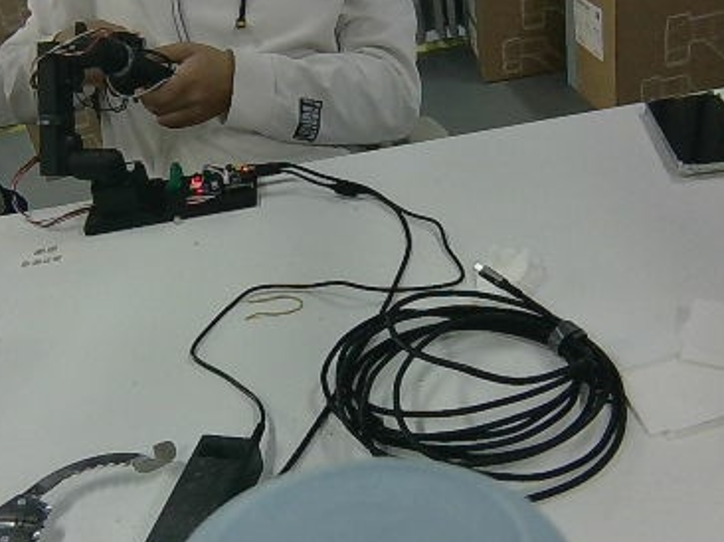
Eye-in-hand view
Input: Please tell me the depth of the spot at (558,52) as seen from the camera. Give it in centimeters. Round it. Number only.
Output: 290
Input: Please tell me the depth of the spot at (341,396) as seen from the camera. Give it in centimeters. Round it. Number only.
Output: 72
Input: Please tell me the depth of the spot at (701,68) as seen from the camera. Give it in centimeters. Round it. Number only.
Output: 253
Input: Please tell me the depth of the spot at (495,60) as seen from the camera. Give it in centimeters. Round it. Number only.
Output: 294
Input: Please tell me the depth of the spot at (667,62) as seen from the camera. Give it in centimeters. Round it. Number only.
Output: 250
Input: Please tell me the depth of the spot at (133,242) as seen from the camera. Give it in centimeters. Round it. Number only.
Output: 99
